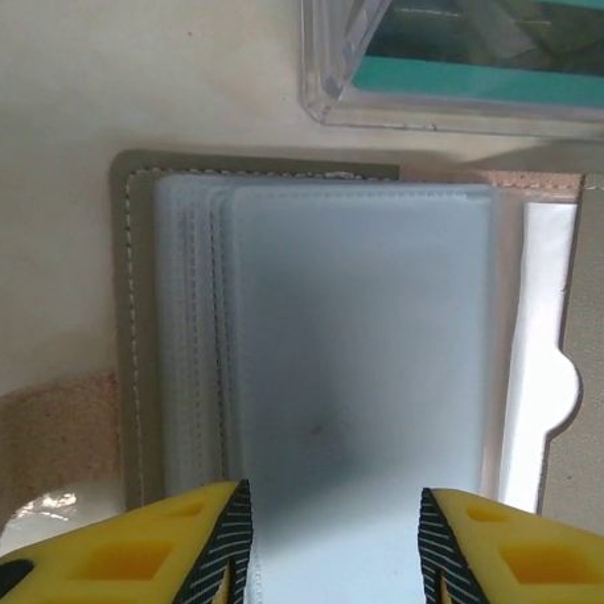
The left/right displacement of the card holder at pixel (354, 370) relative to the tool tip is 0.4 centimeters to the right.
In the end effector's own frame, reaching the tan strap at pixel (24, 423) takes a move of 5.9 centimeters to the left, 1.2 centimeters up and 1.0 centimeters forward.
In the wrist camera image, the vertical offset of the card holder at pixel (354, 370) from the gripper's pointing line is 1.7 centimeters up.
The estimated depth of the card holder at pixel (354, 370) from the camera is 10.5 centimeters.
